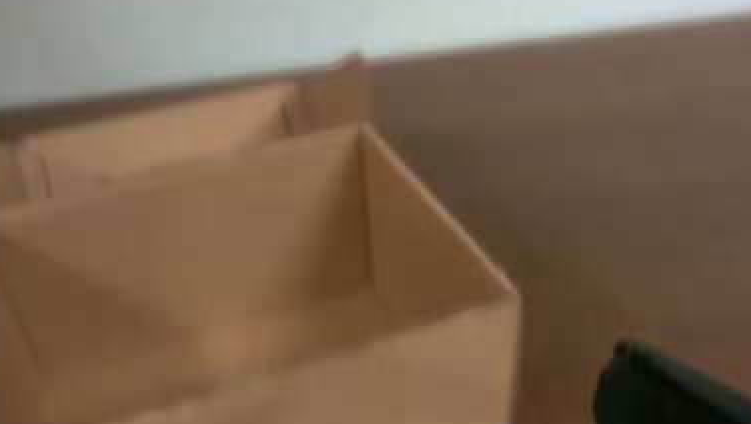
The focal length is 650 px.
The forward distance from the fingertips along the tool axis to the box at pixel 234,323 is 202 mm.
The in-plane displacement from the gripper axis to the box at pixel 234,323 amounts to 33 mm left and 169 mm down.
